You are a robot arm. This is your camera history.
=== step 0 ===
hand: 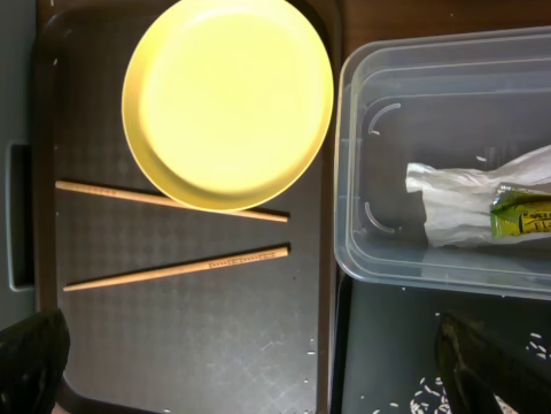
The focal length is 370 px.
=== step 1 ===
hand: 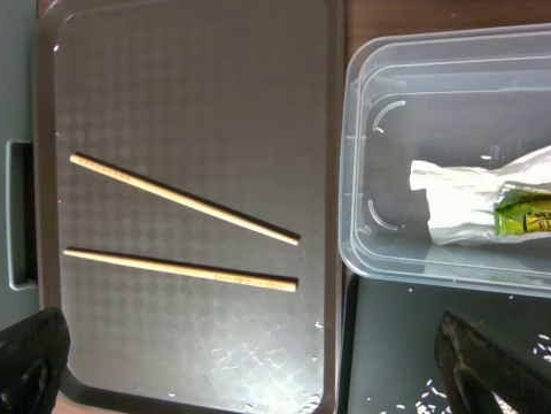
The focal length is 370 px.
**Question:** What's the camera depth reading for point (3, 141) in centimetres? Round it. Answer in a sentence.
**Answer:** The estimated depth of point (3, 141) from the camera is 34 centimeters.

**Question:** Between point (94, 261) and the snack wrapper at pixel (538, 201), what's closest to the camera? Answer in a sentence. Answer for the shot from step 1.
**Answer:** Of point (94, 261) and the snack wrapper at pixel (538, 201), the shallower in depth is the snack wrapper at pixel (538, 201).

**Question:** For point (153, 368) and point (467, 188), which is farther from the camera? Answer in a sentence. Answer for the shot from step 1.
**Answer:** Seen from the camera, of point (153, 368) and point (467, 188) the further one is point (153, 368).

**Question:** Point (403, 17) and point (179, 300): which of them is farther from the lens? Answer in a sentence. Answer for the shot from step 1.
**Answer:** Of point (403, 17) and point (179, 300), the more remote from the camera is point (179, 300).

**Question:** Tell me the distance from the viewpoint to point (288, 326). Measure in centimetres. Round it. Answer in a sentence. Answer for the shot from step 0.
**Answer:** The distance between the lens and point (288, 326) is 33 centimeters.

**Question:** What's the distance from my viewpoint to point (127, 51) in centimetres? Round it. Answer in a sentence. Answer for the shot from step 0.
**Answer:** The distance from the camera to point (127, 51) comes out to 35 centimeters.

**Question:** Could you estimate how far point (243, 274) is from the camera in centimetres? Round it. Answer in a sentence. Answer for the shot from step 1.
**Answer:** Point (243, 274) lies at roughly 33 centimeters from the camera.

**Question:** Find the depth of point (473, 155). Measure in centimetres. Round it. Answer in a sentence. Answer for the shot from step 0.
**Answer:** The distance between the lens and point (473, 155) is 29 centimeters.

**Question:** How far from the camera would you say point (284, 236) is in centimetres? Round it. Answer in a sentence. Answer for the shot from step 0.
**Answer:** Seen from the camera, point (284, 236) lies at a depth of 32 centimeters.

